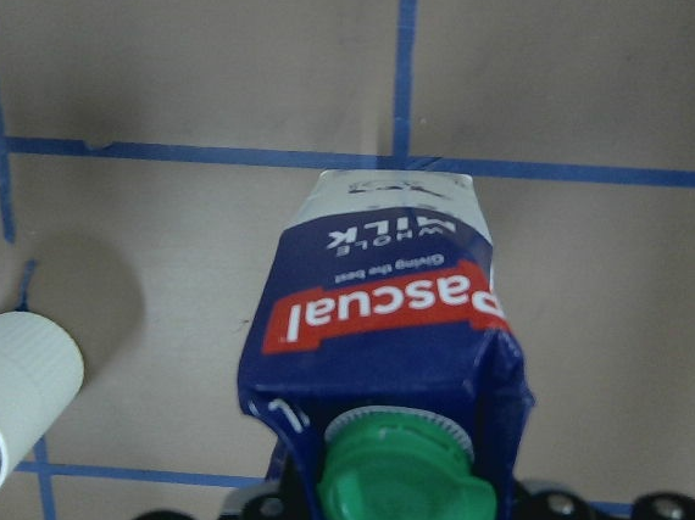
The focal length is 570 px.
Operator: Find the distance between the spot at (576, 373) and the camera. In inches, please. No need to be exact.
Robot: ~15 in
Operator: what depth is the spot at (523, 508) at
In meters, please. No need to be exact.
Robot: ~0.11 m
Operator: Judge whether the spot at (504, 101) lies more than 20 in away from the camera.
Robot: no
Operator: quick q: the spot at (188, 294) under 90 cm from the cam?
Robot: yes
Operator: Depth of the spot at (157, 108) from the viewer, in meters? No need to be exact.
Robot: ~0.33 m
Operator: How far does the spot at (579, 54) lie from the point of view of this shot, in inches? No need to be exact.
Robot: ~12 in
